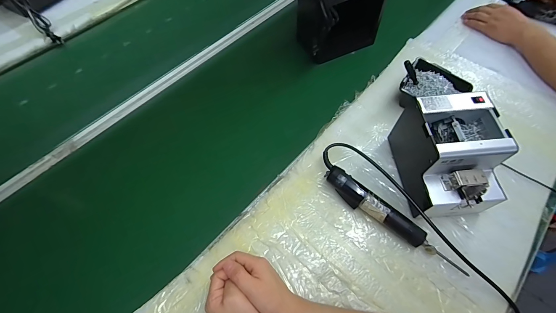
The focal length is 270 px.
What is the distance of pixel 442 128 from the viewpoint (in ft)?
1.645

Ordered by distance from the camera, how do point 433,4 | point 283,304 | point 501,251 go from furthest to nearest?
point 433,4 → point 501,251 → point 283,304

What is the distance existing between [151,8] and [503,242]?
1166 millimetres

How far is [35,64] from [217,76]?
552 millimetres

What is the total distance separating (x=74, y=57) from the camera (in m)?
0.799

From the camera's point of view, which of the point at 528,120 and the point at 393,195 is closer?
the point at 393,195

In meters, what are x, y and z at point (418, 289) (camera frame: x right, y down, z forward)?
(0.235, 0.222, 0.446)

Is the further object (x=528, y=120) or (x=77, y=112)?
(x=77, y=112)

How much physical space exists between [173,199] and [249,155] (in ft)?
0.840

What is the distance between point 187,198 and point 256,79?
40.5 cm

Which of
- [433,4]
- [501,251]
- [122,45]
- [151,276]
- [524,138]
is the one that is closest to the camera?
[501,251]

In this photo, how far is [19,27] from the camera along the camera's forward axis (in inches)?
34.70

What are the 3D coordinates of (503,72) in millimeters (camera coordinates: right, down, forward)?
(571, -214, 677)

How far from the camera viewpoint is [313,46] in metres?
0.649

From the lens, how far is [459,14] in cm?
81.0

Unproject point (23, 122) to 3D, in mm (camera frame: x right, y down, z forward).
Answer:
(-667, -90, 699)

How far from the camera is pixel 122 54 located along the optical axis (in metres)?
0.794

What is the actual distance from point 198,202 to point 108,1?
2.559ft

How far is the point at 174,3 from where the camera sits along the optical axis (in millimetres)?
948

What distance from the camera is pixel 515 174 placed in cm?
53.9

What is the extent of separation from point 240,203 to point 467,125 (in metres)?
0.614

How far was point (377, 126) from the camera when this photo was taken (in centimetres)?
61.8

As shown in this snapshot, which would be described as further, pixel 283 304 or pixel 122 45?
pixel 122 45
